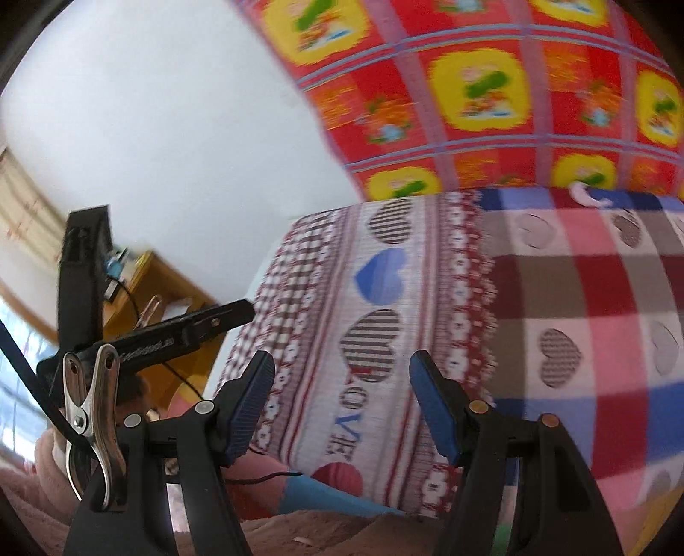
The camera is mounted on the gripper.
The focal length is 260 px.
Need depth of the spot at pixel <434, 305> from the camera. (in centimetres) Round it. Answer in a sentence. From the viewpoint of this photo, the spot at pixel <434, 305> is 27 cm away.
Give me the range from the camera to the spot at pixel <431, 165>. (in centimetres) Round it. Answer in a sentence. Looking through the camera, the spot at pixel <431, 165> is about 33 cm away.
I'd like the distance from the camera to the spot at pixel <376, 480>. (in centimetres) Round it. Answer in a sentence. The z-distance from the camera to the spot at pixel <376, 480> is 19 cm.
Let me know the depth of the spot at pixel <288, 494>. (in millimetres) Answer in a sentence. The distance between the lens and the spot at pixel <288, 494> is 864 mm.
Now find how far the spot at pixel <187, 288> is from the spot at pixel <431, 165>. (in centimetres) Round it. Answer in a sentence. The 3D distance between the spot at pixel <431, 165> and the spot at pixel <187, 288> comes to 118 cm.
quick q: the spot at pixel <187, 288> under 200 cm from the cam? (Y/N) Y
